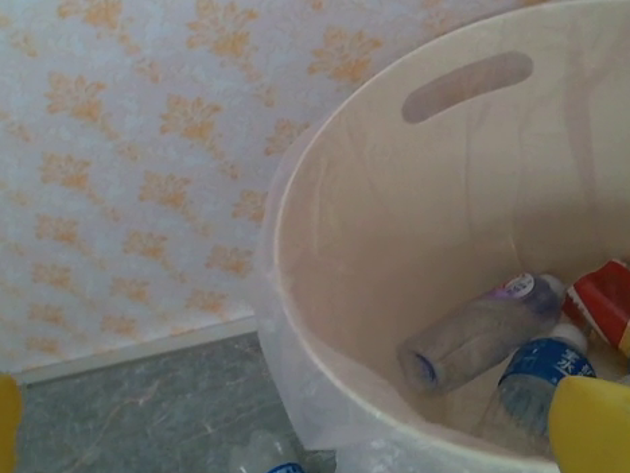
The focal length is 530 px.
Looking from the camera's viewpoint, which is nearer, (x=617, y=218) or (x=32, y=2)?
(x=32, y=2)

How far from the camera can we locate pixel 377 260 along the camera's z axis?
0.40 m

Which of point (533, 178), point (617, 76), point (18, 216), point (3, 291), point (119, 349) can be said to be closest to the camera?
point (617, 76)

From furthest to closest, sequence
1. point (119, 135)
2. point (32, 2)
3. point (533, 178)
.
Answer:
point (119, 135)
point (533, 178)
point (32, 2)

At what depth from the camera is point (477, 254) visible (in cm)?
47.9

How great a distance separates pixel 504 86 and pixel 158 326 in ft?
1.77

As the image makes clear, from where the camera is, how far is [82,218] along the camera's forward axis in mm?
540

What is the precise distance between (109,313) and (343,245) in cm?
44.5

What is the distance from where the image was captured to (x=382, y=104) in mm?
353

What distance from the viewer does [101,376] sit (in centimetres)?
71.6

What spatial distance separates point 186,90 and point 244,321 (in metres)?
0.35

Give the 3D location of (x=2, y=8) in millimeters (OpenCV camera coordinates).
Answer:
(-226, -164, 356)

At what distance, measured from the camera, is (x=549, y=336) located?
459mm

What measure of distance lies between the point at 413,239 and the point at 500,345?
0.364 ft

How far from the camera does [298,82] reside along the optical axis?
41.5 cm

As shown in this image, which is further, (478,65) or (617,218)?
(617,218)

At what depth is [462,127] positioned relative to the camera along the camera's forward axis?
383mm

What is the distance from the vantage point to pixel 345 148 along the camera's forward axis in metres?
0.35

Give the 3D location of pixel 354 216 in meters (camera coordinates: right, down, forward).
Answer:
(0.027, -0.014, 0.370)

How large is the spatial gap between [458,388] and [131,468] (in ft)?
1.33

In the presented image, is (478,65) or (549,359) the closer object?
(478,65)

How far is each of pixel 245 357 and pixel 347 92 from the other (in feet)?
1.16

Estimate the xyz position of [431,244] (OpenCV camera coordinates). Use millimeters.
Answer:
(97, 6, 448)
